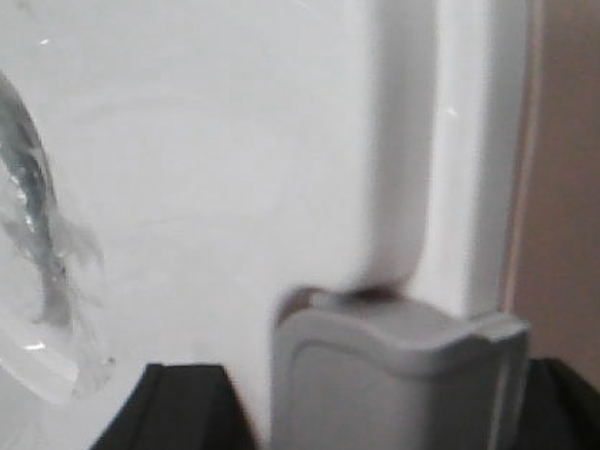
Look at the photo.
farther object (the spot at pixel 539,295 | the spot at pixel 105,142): spot at pixel 105,142
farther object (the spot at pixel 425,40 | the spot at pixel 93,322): spot at pixel 93,322
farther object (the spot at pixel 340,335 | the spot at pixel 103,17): spot at pixel 103,17
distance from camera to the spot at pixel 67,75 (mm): 129
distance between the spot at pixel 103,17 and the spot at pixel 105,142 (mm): 23
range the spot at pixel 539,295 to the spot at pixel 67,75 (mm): 89
